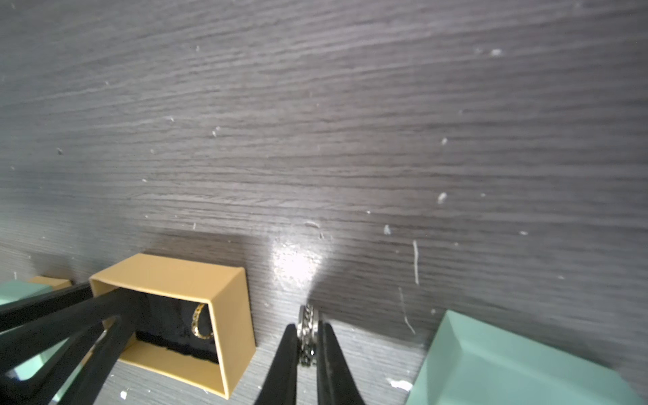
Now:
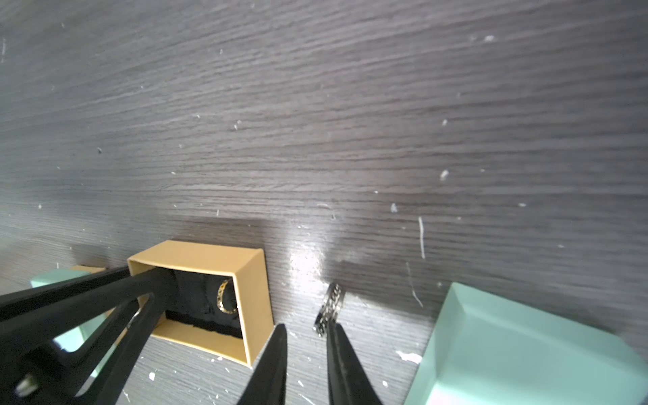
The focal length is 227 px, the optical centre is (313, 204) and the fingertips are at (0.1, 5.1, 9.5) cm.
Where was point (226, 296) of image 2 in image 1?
[202, 320]
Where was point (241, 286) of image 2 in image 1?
[217, 314]
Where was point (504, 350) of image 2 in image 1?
[501, 388]
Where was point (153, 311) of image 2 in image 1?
[120, 335]
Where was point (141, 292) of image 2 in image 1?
[106, 315]
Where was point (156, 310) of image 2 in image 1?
[123, 333]
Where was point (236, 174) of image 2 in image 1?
[214, 185]
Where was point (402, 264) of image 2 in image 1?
[394, 289]
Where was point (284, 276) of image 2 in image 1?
[267, 297]
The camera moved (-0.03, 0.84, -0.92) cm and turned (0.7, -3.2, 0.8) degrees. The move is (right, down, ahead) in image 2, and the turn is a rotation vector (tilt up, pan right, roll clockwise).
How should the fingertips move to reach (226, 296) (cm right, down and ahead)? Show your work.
Same point in image 1: (202, 320)
Lens distortion: small
Without the rotation = (202, 320) rotated by (-0.7, 3.2, -0.8) degrees = (218, 322)
Shift in y = 322 - 296 = 26 px
Pixels from centre = 322 - 204 = 118 px
Depth = (focal length * move down - pixels from centre * move ahead) / shift = (227 * 0.84 - 118 * (-0.92)) / 26 = (190.68 - (-108.56)) / 26 = 299.24 / 26 = 11.5 cm
Right of the camera ~ -4.4 cm
Down from the camera ~ 4.4 cm
Offset = (right, down, depth) - fingertips = (-4.4, 4.4, 11.5) - (0.1, 5.1, 9.5) = (-4.5, -0.7, 2.0) cm
Is that point where the fingertips would close? no
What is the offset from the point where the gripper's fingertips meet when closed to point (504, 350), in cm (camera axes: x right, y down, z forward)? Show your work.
Same point in image 1: (501, 388)
Lens distortion: small
Without the rotation = (501, 388) rotated by (-0.7, 3.2, -0.8) degrees = (528, 399)
Shift in y = 399 - 350 = 49 px
Pixels from centre = 399 - 204 = 195 px
Depth = (focal length * move down - pixels from centre * move ahead) / shift = (227 * 0.84 - 195 * (-0.92)) / 49 = (190.68 - (-179.4)) / 49 = 370.08 / 49 = 7.6 cm
Right of the camera ~ 6.4 cm
Down from the camera ~ 4.6 cm
Offset = (right, down, depth) - fingertips = (6.4, 4.6, 7.6) - (0.1, 5.1, 9.5) = (6.3, -0.5, -1.9) cm
Is that point where the fingertips would close? no
